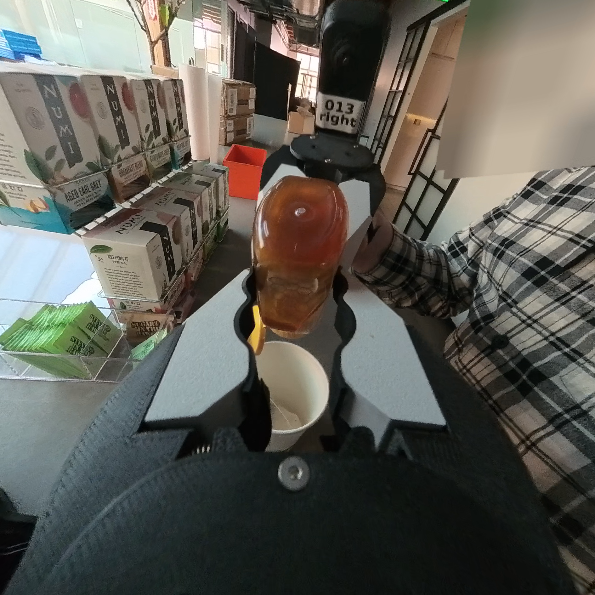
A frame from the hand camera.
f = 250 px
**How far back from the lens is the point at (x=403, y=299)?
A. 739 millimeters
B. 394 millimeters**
B

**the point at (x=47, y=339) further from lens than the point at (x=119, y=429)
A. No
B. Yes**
B

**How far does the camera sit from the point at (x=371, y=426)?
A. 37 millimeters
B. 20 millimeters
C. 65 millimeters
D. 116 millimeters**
C

